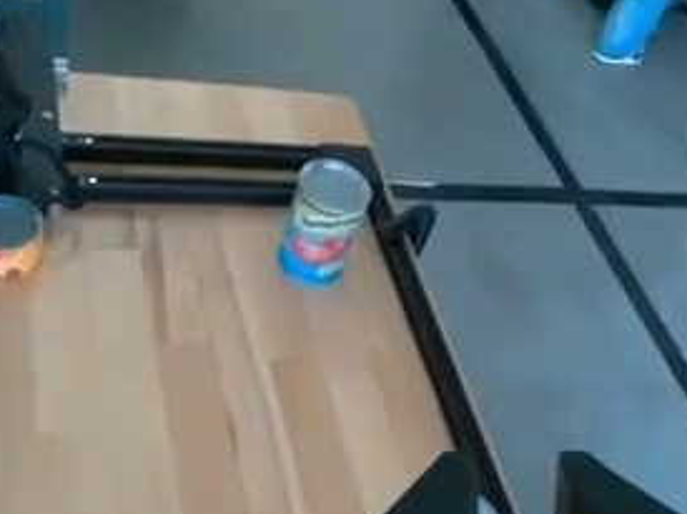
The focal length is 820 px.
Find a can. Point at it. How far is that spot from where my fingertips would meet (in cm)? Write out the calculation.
Where the fingertips would meet: pixel (502, 495), depth ≈ 10.9 cm
Can: pixel (332, 186), depth ≈ 74.0 cm
Ahead = object depth − fingertip depth = 74.0 − 10.9 = 63.1 cm
Right of the fingertips ≈ -9.3 cm
Down from the fingertips ≈ -17.2 cm
Distance = √(ahead² + right² + down²) = √(63.1² + (-9.3)² + (-17.2)²) = 66.1 cm
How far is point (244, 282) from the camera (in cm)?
76.4
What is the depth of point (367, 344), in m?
0.766
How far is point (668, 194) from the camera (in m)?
2.738
